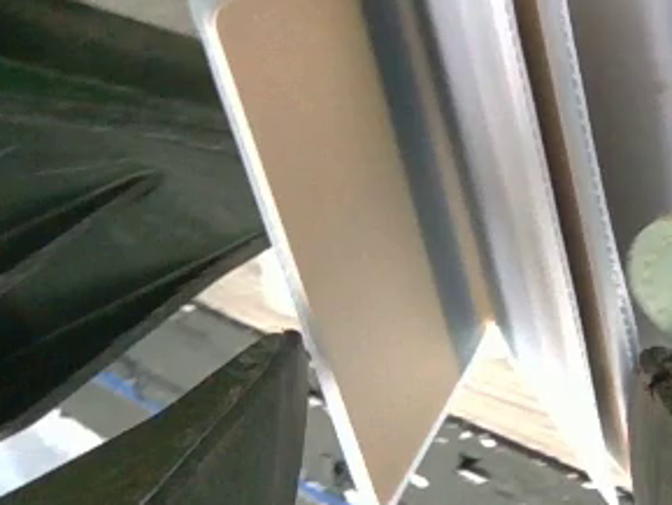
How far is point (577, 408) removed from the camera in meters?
0.162

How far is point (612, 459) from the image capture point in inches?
6.34

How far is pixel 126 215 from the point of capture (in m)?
0.172

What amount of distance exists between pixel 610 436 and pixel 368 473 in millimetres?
40

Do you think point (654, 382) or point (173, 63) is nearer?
point (654, 382)

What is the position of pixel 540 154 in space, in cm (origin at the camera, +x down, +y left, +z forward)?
(-1.4, -2.9, 13.9)

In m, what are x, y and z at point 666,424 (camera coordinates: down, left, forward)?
(0.019, -0.037, 0.110)

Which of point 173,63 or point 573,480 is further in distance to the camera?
point 573,480

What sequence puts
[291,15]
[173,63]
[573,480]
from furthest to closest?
1. [573,480]
2. [173,63]
3. [291,15]

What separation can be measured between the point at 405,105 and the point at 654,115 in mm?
44

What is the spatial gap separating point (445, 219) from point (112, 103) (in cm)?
5.6

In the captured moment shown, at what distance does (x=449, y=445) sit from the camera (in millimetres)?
257

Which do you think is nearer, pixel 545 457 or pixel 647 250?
pixel 647 250

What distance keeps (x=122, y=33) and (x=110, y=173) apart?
0.124 feet

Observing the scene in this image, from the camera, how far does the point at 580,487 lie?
0.745 feet

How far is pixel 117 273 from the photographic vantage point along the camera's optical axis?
0.178 meters

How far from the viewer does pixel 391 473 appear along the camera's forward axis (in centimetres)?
17.0

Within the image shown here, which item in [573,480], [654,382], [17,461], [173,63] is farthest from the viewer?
[17,461]

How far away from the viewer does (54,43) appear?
18.7cm

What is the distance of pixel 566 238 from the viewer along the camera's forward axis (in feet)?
0.480

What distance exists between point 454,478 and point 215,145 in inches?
5.10

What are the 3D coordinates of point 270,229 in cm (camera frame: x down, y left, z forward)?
(-0.3, 0.9, 14.7)

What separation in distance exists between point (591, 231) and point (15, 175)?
8.8cm
